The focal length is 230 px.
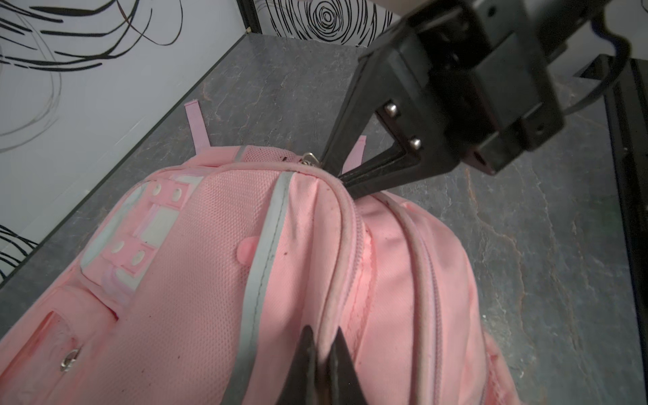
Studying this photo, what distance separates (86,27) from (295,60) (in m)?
0.336

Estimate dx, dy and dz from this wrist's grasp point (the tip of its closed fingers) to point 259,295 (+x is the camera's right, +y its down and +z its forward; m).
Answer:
(-0.028, -0.012, 0.012)

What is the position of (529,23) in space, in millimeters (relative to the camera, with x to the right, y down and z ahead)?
(66, -54, 72)

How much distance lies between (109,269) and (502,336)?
1.259 feet

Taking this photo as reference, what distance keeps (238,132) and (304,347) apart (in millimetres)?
393

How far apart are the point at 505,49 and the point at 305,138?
0.321 m

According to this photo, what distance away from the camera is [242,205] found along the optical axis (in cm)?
14.0

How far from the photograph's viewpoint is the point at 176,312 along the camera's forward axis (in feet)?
0.424

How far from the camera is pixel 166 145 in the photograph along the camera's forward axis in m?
0.407

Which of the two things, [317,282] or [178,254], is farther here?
[178,254]

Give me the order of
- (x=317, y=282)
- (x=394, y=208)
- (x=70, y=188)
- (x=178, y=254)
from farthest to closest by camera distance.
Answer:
(x=70, y=188) → (x=178, y=254) → (x=394, y=208) → (x=317, y=282)

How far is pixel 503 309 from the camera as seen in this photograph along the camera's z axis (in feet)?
0.771

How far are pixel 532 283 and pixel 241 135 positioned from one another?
0.444 metres

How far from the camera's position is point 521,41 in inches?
2.90

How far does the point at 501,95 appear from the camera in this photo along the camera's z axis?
0.267ft

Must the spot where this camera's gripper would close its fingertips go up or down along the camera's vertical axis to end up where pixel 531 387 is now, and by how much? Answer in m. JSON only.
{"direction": "down", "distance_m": 0.104}

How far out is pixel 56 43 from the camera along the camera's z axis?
1.066ft

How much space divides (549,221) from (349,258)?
319 mm

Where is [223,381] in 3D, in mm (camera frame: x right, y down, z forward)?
(-46, 77, 107)

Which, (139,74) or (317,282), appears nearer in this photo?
(317,282)

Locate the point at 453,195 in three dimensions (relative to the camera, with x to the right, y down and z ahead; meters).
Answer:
(0.175, -0.012, 0.300)

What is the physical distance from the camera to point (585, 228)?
0.264 metres

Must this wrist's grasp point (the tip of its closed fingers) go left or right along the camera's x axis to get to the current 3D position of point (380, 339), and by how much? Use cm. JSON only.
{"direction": "right", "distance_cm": 2.5}

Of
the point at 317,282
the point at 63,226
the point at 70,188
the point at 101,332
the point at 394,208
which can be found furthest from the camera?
the point at 70,188

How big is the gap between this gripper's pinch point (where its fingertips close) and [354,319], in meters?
0.016

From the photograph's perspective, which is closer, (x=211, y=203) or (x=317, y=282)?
(x=317, y=282)

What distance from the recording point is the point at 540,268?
250 mm
